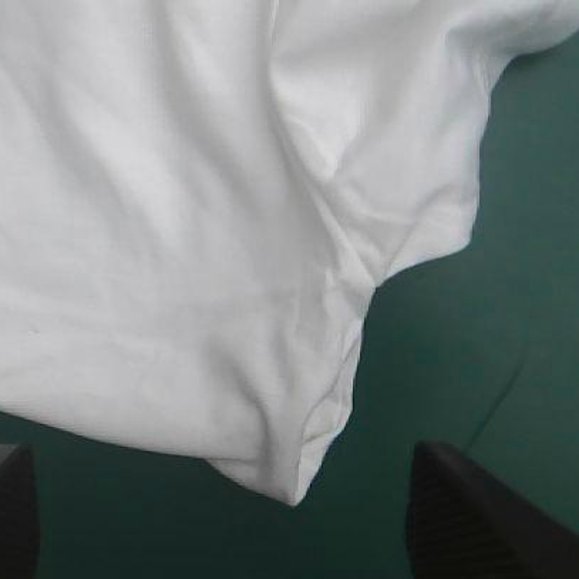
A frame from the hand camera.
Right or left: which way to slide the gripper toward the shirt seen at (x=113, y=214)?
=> left
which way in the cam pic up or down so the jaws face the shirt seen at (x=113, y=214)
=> up
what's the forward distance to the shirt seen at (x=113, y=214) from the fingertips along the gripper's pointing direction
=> about 13.2 cm
